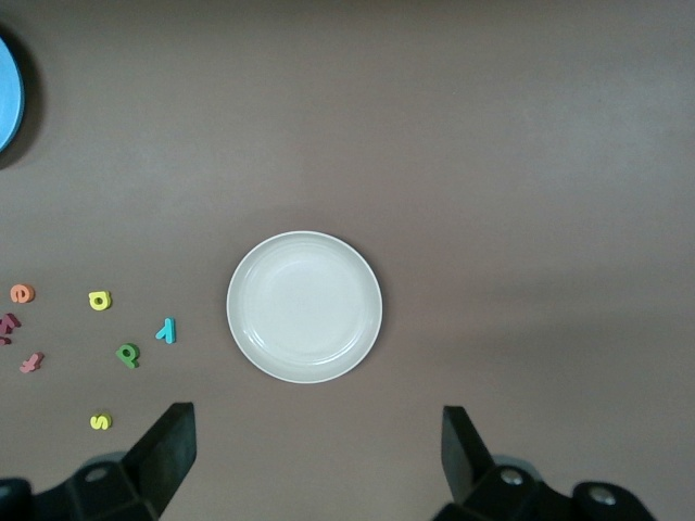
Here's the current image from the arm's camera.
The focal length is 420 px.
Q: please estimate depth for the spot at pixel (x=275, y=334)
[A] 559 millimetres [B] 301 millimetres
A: [A]
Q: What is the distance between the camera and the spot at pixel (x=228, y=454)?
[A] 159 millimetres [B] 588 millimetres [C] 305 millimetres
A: [B]
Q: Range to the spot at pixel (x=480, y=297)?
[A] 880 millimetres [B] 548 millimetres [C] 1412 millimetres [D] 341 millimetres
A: [B]
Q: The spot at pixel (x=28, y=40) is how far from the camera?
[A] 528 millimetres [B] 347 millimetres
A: [A]
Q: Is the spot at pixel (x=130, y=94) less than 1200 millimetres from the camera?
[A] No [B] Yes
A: [B]
